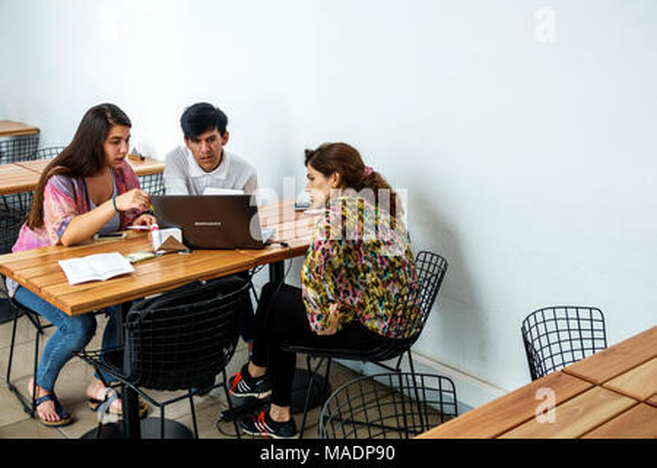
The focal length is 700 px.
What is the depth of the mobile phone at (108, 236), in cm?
316.0
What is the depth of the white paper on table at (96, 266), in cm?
266.6
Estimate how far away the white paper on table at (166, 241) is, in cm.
288.5
